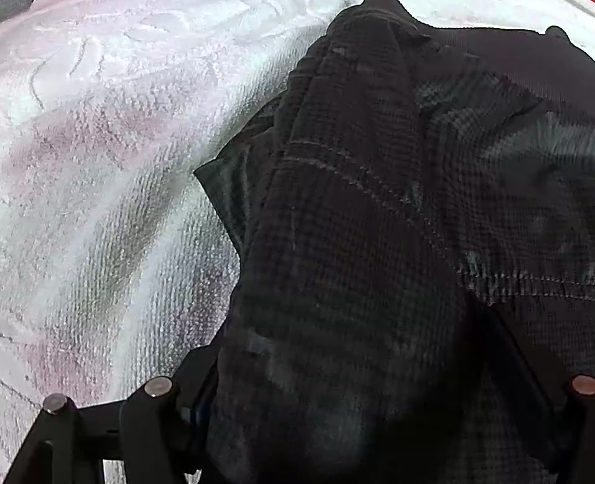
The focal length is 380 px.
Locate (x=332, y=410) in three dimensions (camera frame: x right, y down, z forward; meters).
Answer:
(0.007, 0.037, 0.078)

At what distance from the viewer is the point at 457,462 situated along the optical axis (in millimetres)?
84

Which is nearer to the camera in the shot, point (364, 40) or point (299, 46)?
point (364, 40)

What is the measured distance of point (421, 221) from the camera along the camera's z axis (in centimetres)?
10.9

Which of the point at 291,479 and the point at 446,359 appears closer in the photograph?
the point at 291,479

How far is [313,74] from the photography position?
123mm

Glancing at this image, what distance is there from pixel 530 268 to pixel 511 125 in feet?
0.234

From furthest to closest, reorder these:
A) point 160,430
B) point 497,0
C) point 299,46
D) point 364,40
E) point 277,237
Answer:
point 497,0 > point 299,46 > point 364,40 > point 277,237 > point 160,430

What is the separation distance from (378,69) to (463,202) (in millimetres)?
59

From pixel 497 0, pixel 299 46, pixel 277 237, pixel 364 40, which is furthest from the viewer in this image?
pixel 497 0

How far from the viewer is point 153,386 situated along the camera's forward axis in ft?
0.262

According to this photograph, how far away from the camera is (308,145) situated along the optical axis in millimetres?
102

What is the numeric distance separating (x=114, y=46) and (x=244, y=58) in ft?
0.279

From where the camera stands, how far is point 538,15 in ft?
0.924

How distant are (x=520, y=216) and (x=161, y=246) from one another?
136 mm

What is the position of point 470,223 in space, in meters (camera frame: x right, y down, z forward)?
(0.058, -0.006, 0.119)

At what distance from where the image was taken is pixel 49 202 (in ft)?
0.477

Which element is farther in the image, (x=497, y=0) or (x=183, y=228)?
(x=497, y=0)

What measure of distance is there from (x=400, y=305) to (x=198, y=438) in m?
0.059

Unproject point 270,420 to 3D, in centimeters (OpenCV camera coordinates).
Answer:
(-0.7, 3.8, 7.5)

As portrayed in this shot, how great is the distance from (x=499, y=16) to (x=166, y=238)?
1.059ft

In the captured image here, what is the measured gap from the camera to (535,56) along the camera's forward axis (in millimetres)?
181

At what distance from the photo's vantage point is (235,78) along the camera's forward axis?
0.595ft
